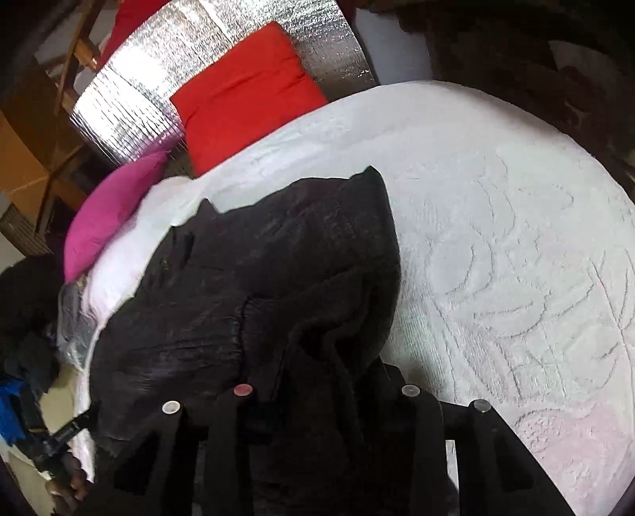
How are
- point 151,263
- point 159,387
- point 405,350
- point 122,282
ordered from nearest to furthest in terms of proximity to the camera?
point 405,350 → point 159,387 → point 151,263 → point 122,282

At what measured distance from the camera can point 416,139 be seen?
0.224 m

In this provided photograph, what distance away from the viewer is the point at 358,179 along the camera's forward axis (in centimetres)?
16.0

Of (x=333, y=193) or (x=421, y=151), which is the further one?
(x=421, y=151)

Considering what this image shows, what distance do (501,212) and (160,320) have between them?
0.334 m

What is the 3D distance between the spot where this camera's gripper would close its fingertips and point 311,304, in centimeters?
2.4

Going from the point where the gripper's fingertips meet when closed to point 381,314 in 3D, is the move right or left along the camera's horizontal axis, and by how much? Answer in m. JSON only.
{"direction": "right", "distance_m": 0.030}

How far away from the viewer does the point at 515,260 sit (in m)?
0.123

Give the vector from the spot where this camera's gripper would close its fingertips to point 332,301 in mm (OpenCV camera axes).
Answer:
(4, -26, -5)

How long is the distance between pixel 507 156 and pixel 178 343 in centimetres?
34.8

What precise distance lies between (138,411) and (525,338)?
11.49 inches

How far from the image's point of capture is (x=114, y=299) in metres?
0.473

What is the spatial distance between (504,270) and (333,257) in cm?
11.1

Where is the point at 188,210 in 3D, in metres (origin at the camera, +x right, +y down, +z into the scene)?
(-0.252, -0.132, 0.400)

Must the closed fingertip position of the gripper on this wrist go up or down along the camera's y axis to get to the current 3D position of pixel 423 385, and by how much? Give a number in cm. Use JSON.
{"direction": "down", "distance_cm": 2.2}

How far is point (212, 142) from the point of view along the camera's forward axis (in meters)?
0.507

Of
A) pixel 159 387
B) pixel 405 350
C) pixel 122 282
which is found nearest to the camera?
pixel 405 350

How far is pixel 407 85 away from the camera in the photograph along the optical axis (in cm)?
33.7

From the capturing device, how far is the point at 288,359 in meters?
0.112

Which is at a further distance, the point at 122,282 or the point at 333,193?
the point at 122,282

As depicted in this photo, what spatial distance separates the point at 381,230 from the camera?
0.134 meters

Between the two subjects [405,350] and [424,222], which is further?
[424,222]

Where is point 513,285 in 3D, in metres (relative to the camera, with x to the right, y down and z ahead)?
(0.119, 0.003, 0.117)

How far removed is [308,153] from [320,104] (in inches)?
12.00

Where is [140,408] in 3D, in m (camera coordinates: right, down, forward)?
(-0.159, 0.113, 0.148)

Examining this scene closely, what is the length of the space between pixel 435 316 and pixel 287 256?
10.1 cm

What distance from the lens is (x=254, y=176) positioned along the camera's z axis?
1.080 ft
